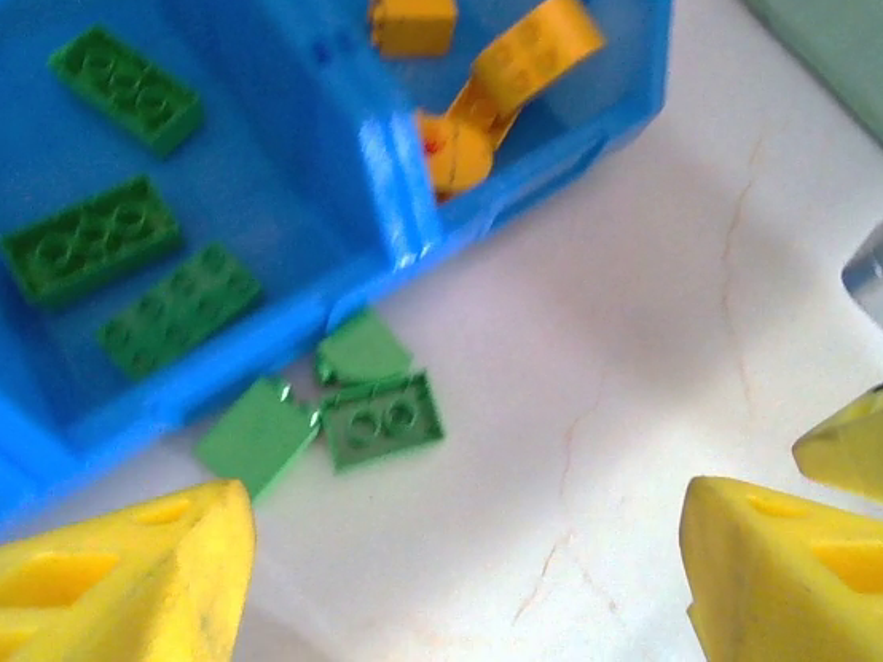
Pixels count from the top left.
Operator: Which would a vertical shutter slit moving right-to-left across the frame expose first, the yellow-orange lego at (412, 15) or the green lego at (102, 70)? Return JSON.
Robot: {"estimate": "the yellow-orange lego"}
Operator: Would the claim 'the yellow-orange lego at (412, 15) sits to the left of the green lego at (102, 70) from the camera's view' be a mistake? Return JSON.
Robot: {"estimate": "yes"}
